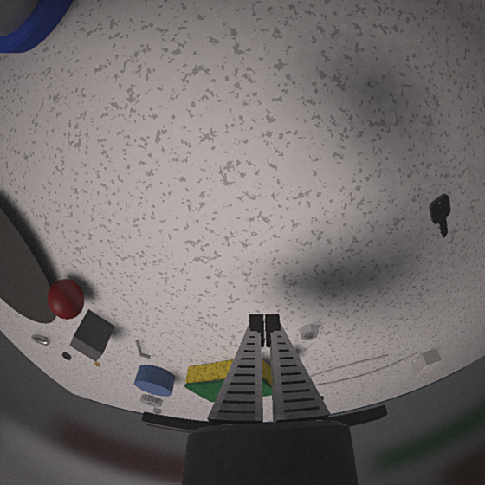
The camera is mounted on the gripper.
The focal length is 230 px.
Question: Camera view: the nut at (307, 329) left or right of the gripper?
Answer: right

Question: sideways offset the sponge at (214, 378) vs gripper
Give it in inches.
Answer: left: 1.8 in

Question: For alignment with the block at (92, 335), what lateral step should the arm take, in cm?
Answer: left: 17.3 cm

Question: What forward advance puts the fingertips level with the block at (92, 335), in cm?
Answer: 1.5 cm

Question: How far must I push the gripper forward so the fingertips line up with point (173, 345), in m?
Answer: 0.041 m

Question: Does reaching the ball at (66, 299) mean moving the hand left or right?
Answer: left

